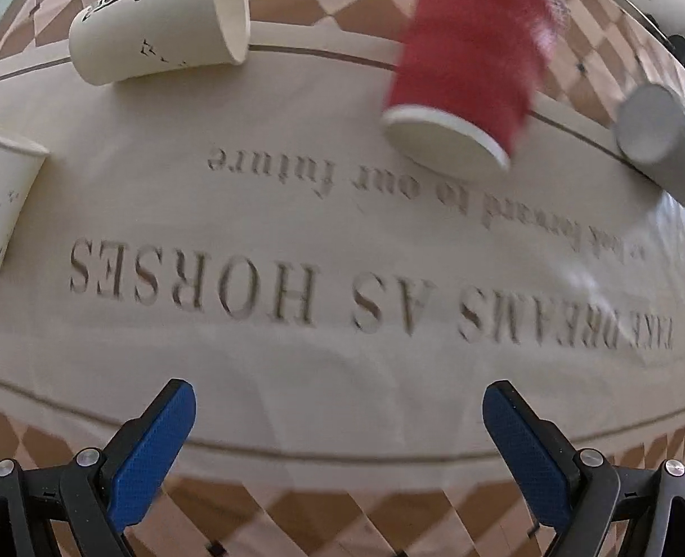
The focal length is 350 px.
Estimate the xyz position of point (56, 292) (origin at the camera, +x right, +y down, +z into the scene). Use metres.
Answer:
(-0.168, 0.007, 0.152)

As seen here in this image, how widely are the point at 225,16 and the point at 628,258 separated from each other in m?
0.318

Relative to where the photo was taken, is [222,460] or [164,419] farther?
[222,460]

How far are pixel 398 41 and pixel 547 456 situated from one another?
22.6 centimetres

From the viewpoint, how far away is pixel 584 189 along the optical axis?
0.661ft

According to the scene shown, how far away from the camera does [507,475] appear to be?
19.1cm

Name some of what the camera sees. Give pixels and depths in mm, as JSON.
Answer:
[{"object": "white cups", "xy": [161, 18], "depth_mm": 108}, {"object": "printed lettering", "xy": [370, 294], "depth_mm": 178}, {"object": "red cup", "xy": [471, 52], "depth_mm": 118}]

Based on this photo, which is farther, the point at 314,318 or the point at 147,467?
the point at 314,318

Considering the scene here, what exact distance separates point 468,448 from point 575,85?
0.942 ft

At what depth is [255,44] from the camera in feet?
0.556

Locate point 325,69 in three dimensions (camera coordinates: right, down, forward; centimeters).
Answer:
(-1.0, -12.1, 17.5)

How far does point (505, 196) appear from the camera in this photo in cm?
19.1

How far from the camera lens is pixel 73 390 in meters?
0.153

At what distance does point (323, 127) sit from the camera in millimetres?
175

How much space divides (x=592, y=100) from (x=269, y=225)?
0.915ft

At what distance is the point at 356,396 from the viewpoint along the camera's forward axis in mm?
177

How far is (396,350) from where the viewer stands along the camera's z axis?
18.0cm
